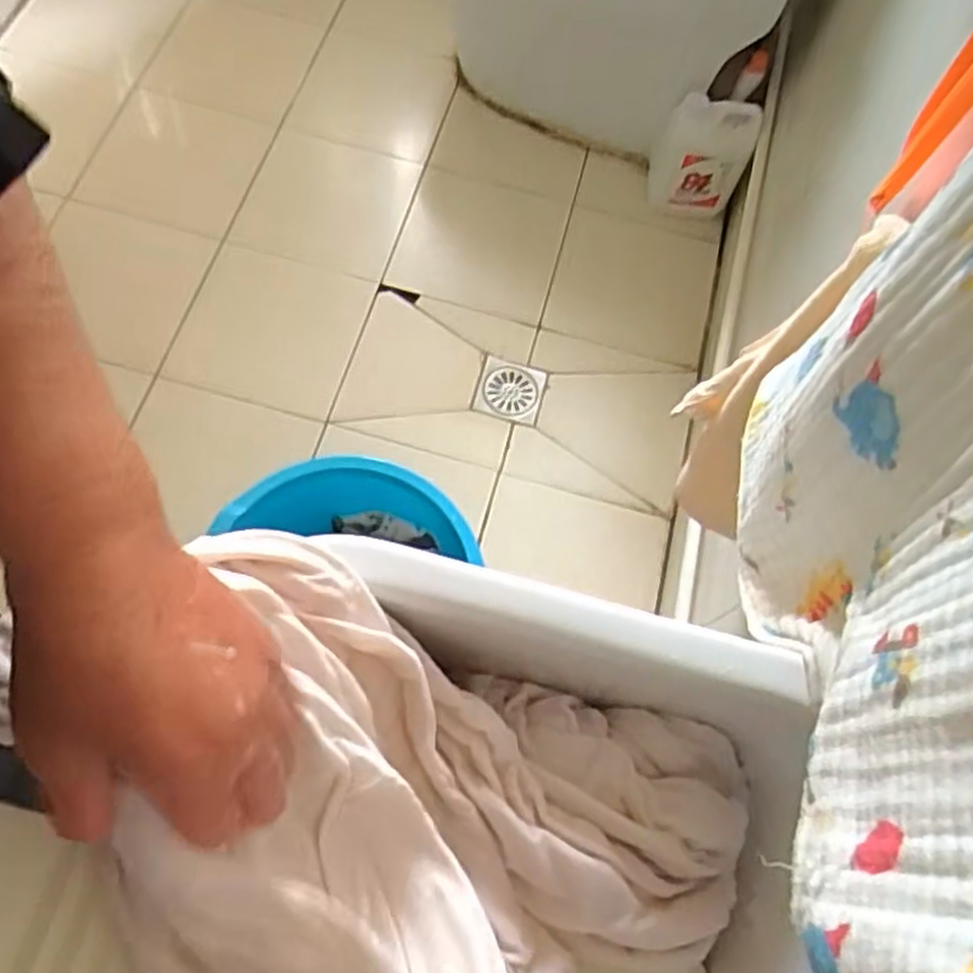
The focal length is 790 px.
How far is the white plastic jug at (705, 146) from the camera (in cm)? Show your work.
Endpoints: (730, 100), (675, 211)
Real size ~ 23.2 cm
Size in pixels = sqrt((730 - 675)**2 + (211 - 100)**2) = 124 px
Depth = focal length * real size / size in pixels = 790 * 23.2 / 124 = 147.8 cm
